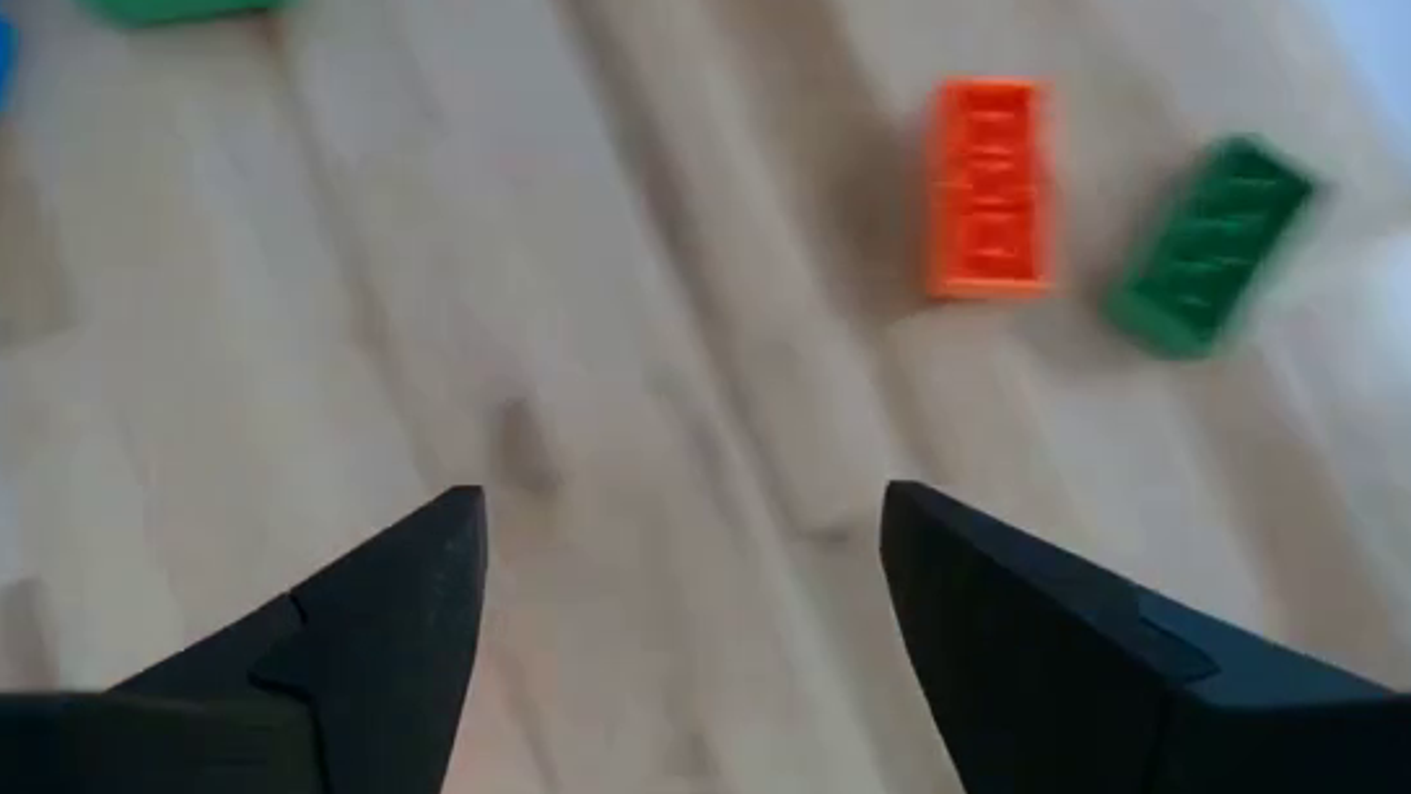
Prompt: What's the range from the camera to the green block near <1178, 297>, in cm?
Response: 24.6

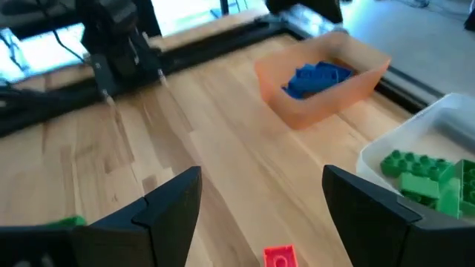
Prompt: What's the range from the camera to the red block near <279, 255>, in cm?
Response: 24.1

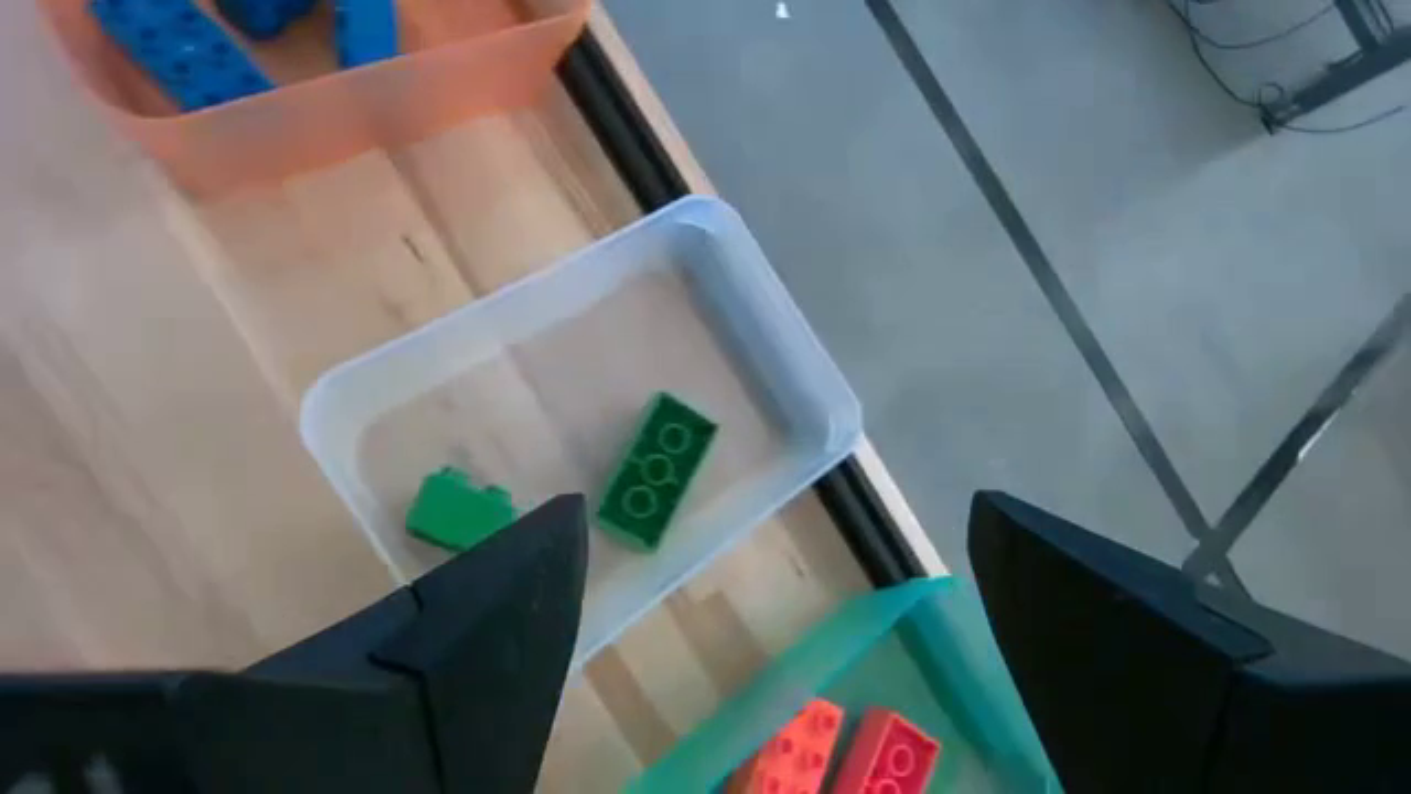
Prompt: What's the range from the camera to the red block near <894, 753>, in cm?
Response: 32.6

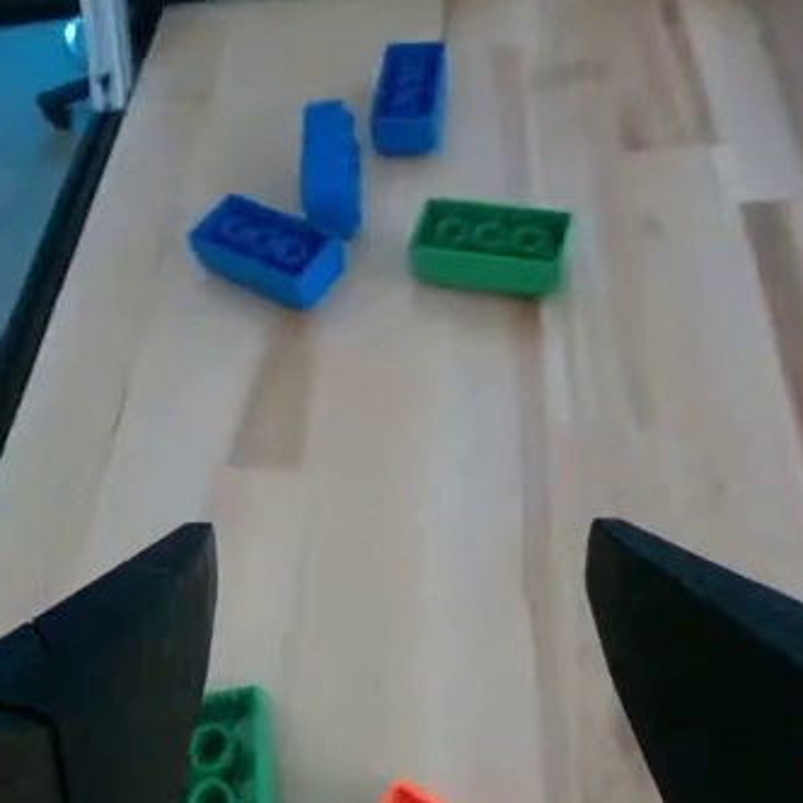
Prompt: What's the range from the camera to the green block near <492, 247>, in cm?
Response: 32.9

